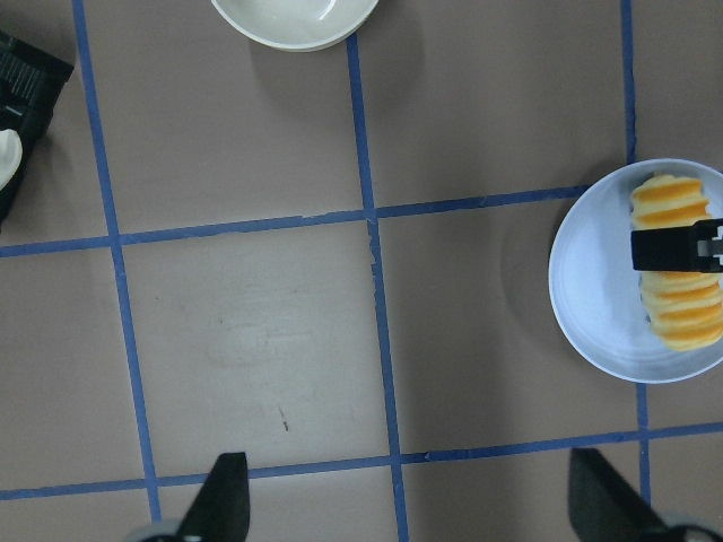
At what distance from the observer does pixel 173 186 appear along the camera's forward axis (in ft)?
1.580

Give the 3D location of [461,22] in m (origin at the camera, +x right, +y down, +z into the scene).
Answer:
(0.086, -0.223, 0.464)

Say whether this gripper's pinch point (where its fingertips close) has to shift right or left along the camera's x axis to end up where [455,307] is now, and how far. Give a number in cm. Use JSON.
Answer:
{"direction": "right", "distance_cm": 7.4}

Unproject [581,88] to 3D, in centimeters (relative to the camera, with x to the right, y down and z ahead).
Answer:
(19.5, -16.6, 47.1)

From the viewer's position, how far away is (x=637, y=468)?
512mm

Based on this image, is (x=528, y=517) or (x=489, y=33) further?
(x=528, y=517)

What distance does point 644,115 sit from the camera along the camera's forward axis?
1.554 ft

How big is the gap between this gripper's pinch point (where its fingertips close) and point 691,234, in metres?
0.328

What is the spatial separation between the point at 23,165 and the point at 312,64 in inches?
10.90

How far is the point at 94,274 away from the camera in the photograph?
491 mm

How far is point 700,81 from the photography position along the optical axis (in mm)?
470

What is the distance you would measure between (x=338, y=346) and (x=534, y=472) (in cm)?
23.0

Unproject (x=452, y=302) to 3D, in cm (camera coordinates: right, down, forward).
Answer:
(8.3, 2.7, 49.3)

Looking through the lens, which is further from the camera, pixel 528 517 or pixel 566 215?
pixel 528 517

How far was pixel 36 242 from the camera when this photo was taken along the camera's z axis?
0.488 m

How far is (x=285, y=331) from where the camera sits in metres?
0.497

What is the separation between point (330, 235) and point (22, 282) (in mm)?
294

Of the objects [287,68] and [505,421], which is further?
[505,421]

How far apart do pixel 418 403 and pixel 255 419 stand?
158 millimetres

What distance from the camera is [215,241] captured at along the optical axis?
1.599 feet

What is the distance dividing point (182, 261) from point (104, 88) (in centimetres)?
16.9

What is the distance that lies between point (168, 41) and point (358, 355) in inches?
13.11

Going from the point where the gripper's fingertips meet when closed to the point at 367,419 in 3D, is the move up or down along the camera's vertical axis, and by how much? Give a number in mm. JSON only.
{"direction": "down", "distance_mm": 84}

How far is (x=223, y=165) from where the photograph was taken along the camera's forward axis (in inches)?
18.87

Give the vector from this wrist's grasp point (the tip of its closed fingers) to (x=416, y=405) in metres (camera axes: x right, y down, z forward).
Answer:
(0.037, 0.071, 0.345)
